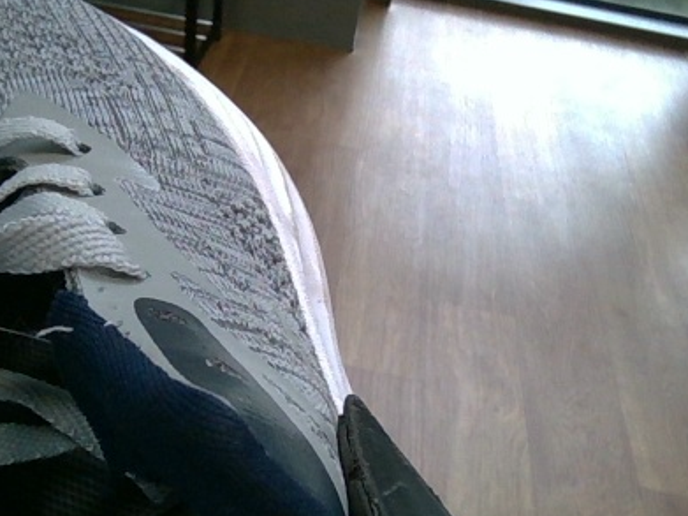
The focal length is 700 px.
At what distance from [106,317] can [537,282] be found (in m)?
0.898

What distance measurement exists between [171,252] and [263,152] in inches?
2.04

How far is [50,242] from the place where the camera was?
8.9cm

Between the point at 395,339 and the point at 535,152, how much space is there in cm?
53.1

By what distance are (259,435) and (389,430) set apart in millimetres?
664

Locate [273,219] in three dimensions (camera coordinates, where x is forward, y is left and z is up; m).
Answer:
(0.136, 0.014, 0.007)

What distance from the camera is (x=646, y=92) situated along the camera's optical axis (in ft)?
4.758

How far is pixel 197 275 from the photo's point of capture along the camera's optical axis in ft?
0.345

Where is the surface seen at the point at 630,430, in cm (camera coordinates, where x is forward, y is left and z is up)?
(78.6, -30.7, -18.6)

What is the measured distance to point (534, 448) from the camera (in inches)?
29.23

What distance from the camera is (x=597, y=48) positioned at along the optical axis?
1.577 metres

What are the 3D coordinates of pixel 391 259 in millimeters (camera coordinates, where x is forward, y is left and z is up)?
(918, -59, -2)

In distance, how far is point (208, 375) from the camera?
8.0 centimetres

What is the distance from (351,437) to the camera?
8.4 centimetres

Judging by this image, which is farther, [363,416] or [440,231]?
[440,231]

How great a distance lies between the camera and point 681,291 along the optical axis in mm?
976

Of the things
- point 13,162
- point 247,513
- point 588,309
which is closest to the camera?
point 247,513

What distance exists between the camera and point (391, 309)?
84.7cm

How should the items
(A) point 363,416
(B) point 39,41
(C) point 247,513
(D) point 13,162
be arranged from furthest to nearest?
(B) point 39,41
(D) point 13,162
(A) point 363,416
(C) point 247,513

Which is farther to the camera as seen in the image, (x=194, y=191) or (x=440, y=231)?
(x=440, y=231)

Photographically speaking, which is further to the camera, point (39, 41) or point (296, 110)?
point (296, 110)

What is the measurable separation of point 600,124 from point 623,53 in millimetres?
368

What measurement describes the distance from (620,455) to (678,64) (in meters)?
1.123
